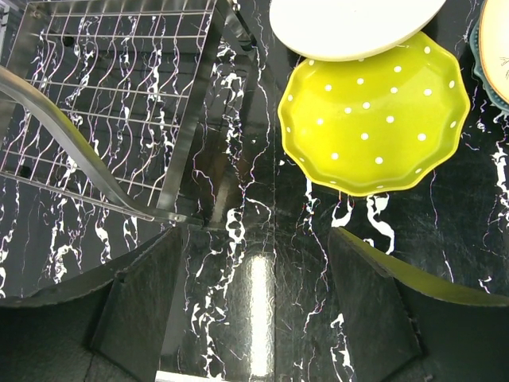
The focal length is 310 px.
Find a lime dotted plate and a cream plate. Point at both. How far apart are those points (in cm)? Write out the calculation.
Lime dotted plate: at (370, 123), depth ≈ 34.7 cm
Cream plate: at (322, 29), depth ≈ 37.5 cm
Gap across the image ≈ 13.0 cm
Depth gap = 37.5 − 34.7 = 2.8 cm
Distance = √(gap across the image² + depth gap²) = √(13.0² + 2.8²) = 13.3 cm
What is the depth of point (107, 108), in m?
0.505
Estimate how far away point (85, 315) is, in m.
0.067
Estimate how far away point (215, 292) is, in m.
0.384
